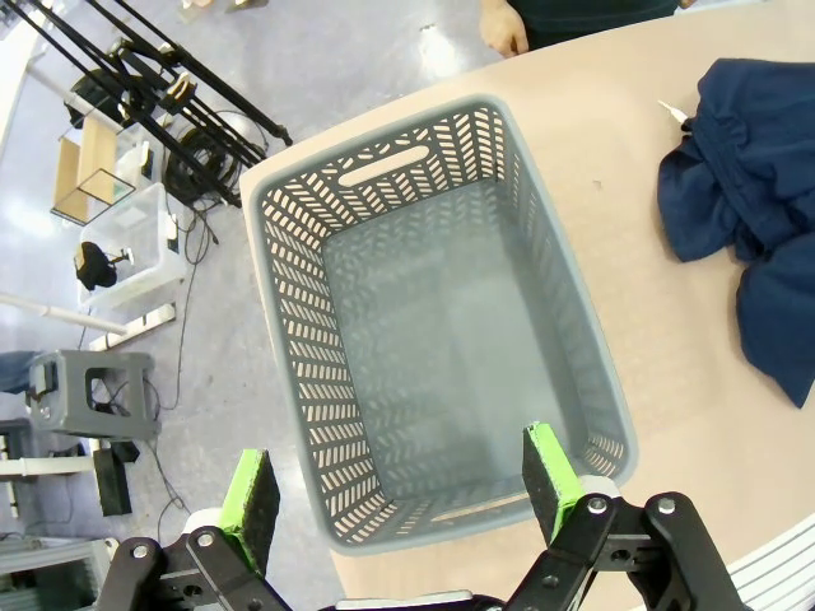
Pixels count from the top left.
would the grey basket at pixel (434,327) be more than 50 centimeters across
no
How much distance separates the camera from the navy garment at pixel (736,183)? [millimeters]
339 millimeters
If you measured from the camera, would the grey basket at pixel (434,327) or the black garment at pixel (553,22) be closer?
the grey basket
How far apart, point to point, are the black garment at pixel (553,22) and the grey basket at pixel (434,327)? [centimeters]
56 centimeters
